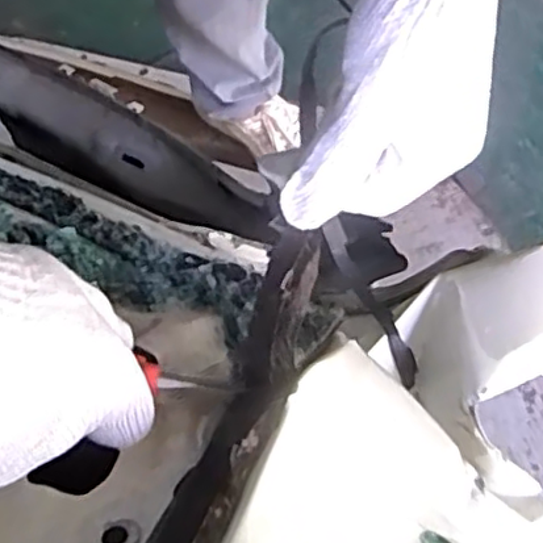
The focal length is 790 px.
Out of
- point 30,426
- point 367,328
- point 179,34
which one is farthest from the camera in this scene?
point 179,34

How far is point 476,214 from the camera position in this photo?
1666 millimetres

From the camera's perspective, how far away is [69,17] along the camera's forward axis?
209.9cm

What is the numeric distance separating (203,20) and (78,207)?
46.3 cm

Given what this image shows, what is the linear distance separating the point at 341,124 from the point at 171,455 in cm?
16.1

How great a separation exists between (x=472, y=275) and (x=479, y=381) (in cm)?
7.1

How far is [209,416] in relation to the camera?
364 millimetres

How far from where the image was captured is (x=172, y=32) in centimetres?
91.2

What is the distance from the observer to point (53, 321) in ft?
0.964

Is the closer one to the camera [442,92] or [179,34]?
[442,92]

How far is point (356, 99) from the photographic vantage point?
33.1cm

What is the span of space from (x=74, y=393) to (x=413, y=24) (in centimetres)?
19.6

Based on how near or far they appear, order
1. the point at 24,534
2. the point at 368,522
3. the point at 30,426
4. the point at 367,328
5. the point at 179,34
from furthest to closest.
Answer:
the point at 179,34
the point at 367,328
the point at 368,522
the point at 24,534
the point at 30,426

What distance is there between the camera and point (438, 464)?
1.363 feet

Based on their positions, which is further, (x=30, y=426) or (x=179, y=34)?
(x=179, y=34)

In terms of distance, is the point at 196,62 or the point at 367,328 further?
the point at 196,62

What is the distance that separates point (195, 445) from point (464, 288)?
20.4cm

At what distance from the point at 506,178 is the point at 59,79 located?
3.895 ft

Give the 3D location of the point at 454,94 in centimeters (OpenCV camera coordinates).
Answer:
(8.1, -7.8, 34.1)

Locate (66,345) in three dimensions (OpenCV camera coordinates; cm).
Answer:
(-7.3, 2.6, 29.5)

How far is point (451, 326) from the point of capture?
0.487 metres

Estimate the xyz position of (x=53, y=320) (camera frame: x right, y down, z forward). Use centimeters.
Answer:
(-7.7, 1.7, 29.4)

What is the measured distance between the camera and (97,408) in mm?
307
